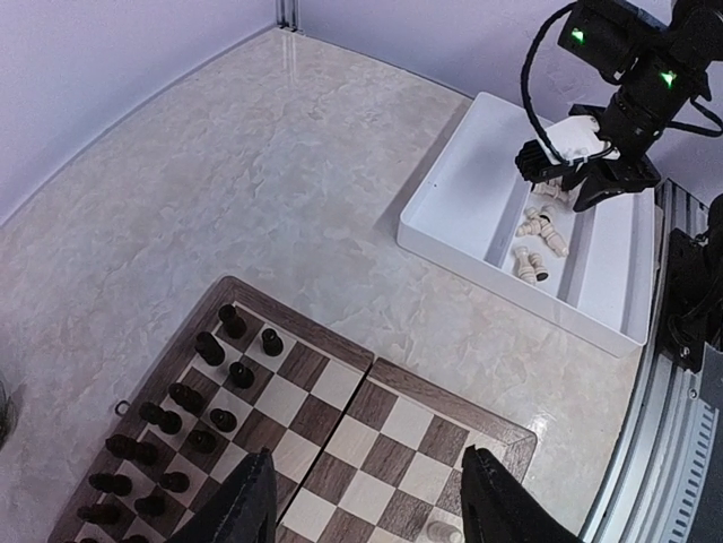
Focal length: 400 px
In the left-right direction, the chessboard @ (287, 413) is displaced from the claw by 2.2 inches left.
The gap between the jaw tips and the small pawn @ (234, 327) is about 8.7 inches.
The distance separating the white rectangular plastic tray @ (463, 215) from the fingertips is 13.6 inches.
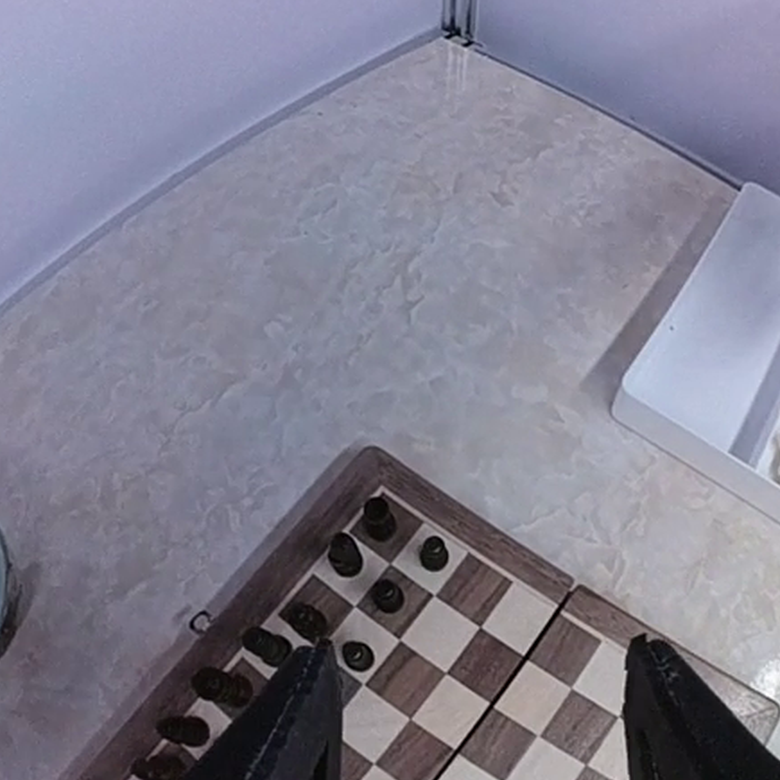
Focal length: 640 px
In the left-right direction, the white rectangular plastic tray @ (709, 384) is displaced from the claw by 6.6 inches right.
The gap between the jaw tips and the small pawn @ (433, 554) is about 9.1 inches.
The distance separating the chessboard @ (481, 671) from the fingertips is 9.2 inches.
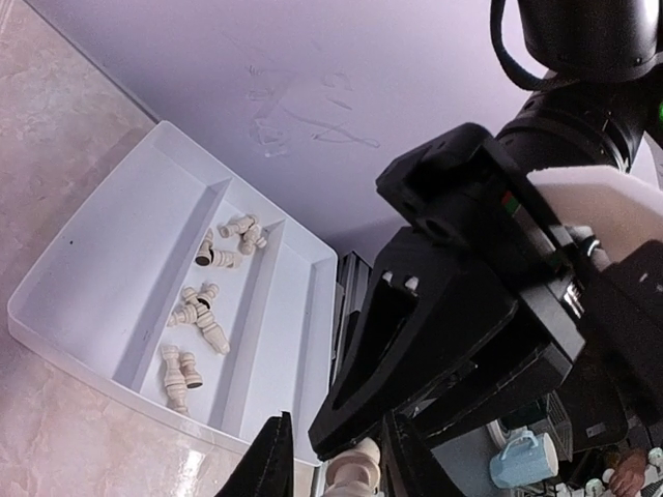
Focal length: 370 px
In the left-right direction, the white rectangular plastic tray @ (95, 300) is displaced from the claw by 7.1 inches left.
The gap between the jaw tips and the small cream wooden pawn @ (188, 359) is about 8.2 inches.
